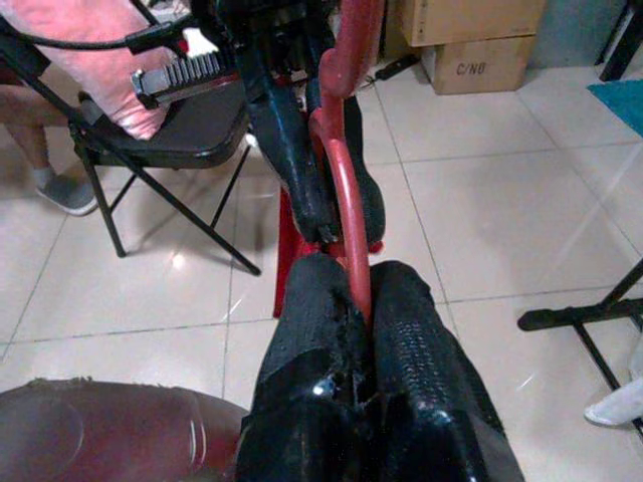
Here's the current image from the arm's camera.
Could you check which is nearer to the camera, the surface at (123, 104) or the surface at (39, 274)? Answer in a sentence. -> Of the surface at (123, 104) and the surface at (39, 274), nearest the camera position is the surface at (123, 104).
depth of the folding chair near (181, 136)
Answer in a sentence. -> Seen from the camera, the folding chair near (181, 136) lies at a depth of 85 cm.
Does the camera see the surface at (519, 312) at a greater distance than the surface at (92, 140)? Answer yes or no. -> yes
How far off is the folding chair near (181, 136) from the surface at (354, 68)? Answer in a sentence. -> Going straight from the surface at (354, 68) to the folding chair near (181, 136) covers 86 cm.
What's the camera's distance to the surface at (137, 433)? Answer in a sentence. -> Measured from the camera, the surface at (137, 433) is 29 cm away.
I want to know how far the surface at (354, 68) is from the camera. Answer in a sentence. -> Relative to the camera, the surface at (354, 68) sits at a depth of 7 cm.
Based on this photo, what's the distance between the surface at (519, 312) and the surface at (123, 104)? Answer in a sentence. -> The estimated distance from the surface at (123, 104) to the surface at (519, 312) is 97 cm.
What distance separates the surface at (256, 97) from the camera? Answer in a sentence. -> From where the picture was taken, the surface at (256, 97) is about 15 cm away.
